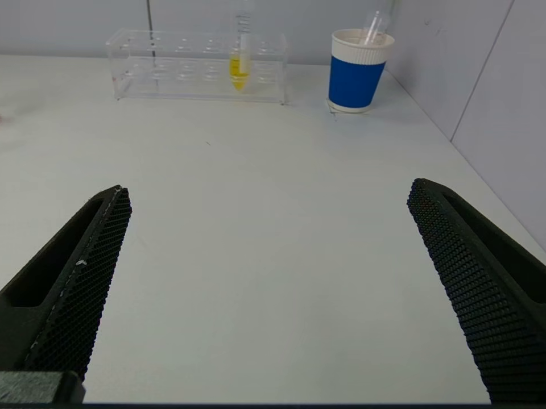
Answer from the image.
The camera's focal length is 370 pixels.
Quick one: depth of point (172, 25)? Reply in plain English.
Its depth is about 62.2 cm.
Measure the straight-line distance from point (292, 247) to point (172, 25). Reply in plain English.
Close to 50.4 cm.
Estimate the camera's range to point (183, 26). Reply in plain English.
Maybe 62.4 cm.
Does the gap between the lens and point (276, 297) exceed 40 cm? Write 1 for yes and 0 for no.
0
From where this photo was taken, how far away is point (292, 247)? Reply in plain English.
Roughly 30.3 cm from the viewpoint.
